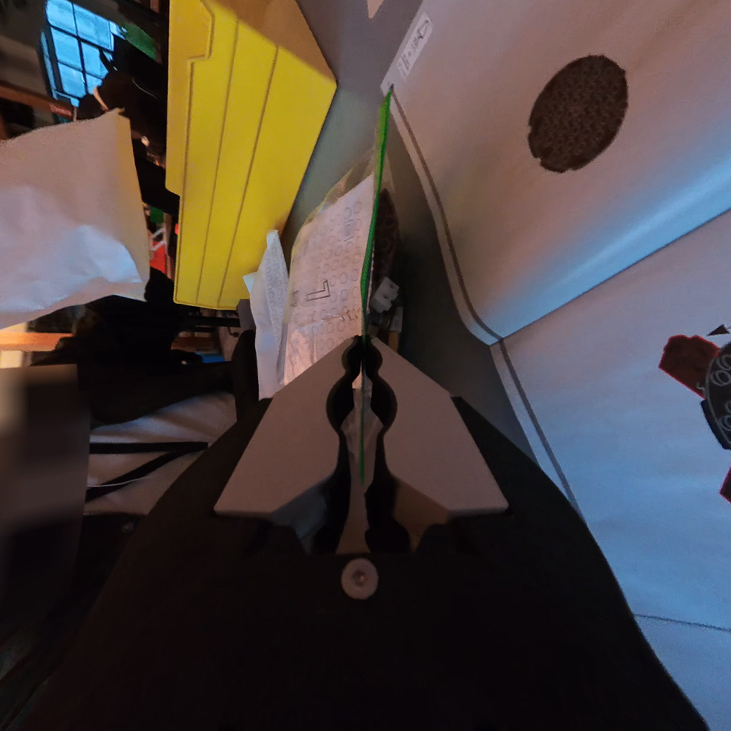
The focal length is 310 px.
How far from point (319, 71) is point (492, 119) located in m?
0.172

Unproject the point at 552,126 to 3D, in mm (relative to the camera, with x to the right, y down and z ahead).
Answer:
(68, -86, 111)

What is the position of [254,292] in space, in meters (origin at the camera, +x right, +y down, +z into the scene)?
(-0.121, -0.080, 0.336)

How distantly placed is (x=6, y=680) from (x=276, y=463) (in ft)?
1.672

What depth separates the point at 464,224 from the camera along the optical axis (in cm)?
14.6

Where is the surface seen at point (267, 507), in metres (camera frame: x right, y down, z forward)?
(-0.021, 0.030, 0.065)

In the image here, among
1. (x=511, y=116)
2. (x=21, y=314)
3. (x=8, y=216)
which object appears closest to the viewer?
(x=511, y=116)

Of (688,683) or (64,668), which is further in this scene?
(688,683)

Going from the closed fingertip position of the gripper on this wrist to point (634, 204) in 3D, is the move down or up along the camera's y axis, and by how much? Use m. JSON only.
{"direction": "up", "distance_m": 0.033}

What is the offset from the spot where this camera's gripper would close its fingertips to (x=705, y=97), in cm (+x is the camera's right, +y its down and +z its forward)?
(8.5, -5.3, -7.7)

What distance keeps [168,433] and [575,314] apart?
559 mm

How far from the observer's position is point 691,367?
0.087m

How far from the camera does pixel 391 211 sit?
14.8 centimetres

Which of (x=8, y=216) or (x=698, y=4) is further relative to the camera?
(x=8, y=216)

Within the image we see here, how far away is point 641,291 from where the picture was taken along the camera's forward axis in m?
0.096

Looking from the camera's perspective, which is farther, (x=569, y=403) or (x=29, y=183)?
(x=29, y=183)

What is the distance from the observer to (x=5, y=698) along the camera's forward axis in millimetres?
308

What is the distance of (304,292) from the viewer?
0.210 metres

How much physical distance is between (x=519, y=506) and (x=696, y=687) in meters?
0.091

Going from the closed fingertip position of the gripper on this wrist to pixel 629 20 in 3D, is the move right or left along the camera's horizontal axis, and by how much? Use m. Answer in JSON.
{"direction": "right", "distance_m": 0.083}

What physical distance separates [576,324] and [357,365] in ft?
0.270

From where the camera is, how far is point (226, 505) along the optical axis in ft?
0.215

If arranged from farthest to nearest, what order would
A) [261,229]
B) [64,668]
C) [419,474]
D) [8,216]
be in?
[261,229] > [8,216] > [419,474] > [64,668]

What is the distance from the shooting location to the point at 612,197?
92 mm

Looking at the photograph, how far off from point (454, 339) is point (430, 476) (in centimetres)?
9.7

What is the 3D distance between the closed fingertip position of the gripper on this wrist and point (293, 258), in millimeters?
113

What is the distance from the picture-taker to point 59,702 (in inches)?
1.63
